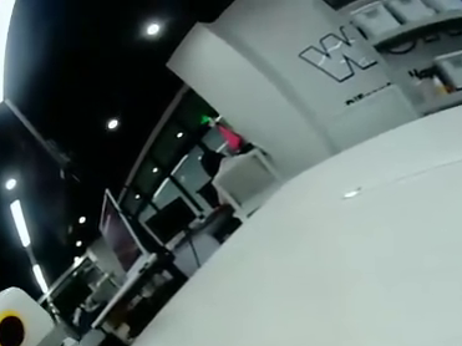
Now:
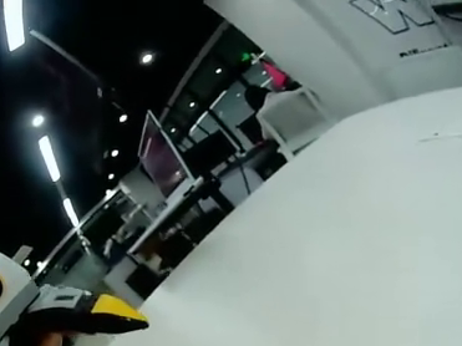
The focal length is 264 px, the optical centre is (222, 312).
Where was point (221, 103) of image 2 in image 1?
[182, 169]
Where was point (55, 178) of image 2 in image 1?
[25, 243]
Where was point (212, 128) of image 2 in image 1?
[173, 195]
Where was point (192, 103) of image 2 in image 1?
[155, 169]
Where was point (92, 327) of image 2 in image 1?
moved
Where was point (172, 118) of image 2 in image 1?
[136, 186]
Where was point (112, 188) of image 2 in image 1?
[80, 255]
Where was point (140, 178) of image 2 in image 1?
[105, 247]
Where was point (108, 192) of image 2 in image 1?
[77, 259]
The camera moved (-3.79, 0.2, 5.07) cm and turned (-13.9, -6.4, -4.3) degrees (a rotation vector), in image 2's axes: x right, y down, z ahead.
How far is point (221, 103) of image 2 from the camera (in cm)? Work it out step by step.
Same point in image 1: (182, 169)
Lens distortion: too large to triangulate
Estimated depth: about 282.0 cm
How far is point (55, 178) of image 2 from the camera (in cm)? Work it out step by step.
Same point in image 1: (25, 243)
Lens distortion: too large to triangulate
Estimated depth: about 251.5 cm
